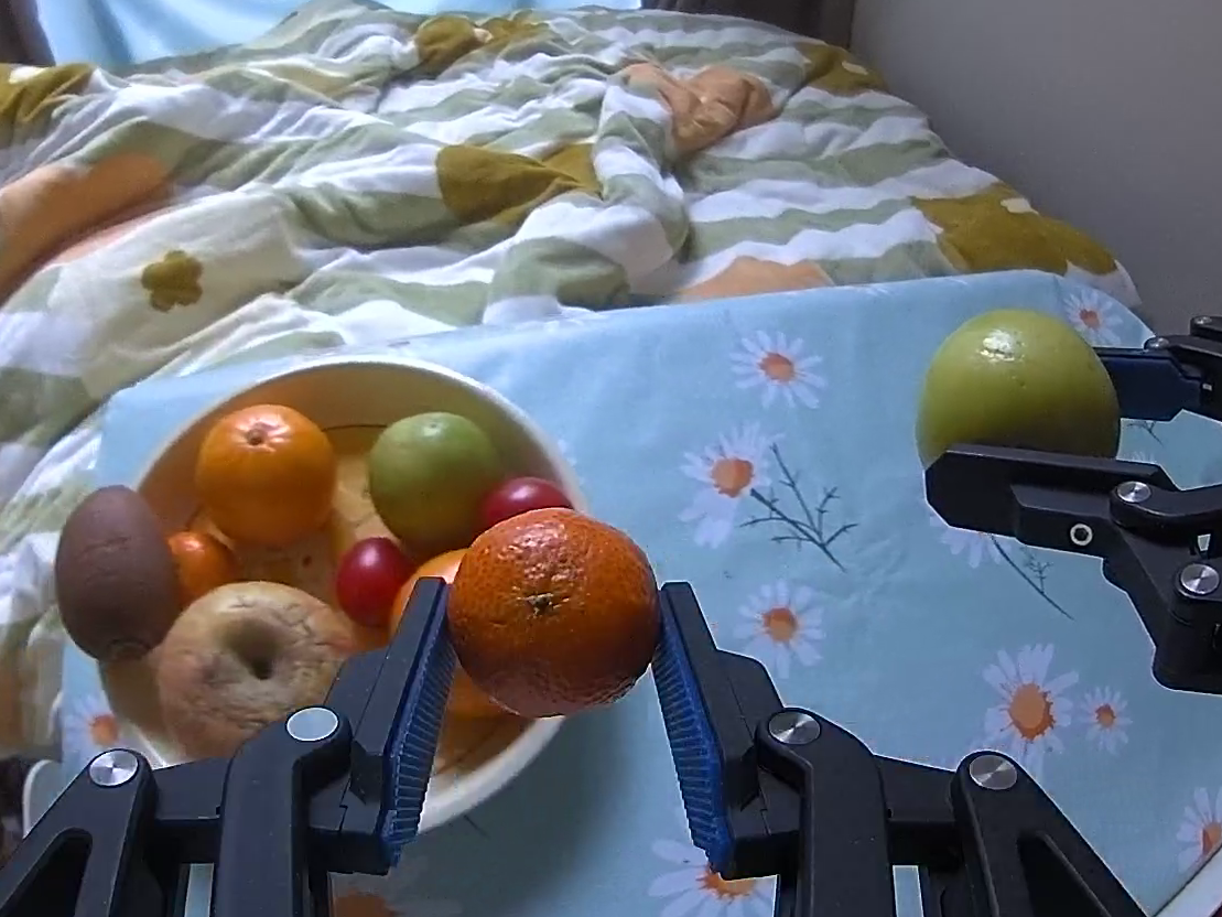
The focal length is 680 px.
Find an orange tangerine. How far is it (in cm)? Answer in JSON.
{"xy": [552, 612], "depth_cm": 9.9}
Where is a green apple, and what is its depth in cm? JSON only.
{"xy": [434, 468], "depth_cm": 23.8}
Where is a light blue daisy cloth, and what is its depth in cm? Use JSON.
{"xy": [836, 468], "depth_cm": 30.2}
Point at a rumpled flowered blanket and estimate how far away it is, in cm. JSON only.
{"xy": [341, 193], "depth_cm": 66.1}
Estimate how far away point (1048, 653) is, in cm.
24.2
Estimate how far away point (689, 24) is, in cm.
107.8
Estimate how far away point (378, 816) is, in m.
0.07
